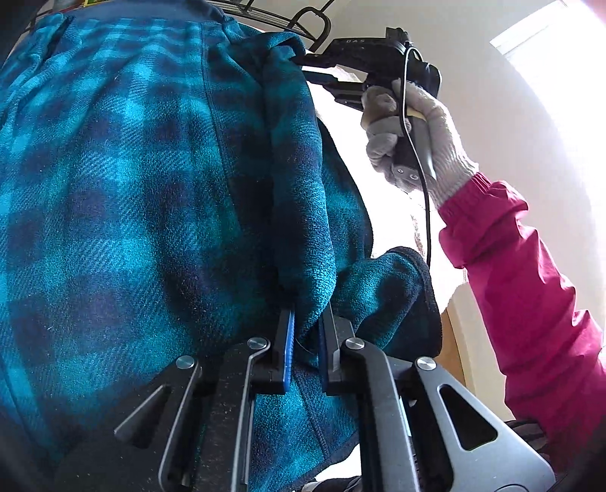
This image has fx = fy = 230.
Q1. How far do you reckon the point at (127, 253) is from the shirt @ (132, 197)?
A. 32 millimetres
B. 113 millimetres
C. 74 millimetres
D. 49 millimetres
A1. A.

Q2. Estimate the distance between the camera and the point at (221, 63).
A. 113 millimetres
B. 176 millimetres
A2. B.

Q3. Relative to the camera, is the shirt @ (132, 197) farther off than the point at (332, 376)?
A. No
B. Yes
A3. B.

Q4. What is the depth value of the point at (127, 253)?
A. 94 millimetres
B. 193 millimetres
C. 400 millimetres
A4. A.

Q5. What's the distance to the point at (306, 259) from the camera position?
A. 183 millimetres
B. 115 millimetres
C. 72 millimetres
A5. B.

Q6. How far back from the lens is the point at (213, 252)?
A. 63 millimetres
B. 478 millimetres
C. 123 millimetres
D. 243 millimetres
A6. C.

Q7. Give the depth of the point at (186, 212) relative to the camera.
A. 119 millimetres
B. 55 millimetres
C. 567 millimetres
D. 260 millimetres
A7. A.

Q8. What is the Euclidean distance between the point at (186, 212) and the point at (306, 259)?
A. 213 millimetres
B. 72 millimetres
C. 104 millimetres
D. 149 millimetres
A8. B.

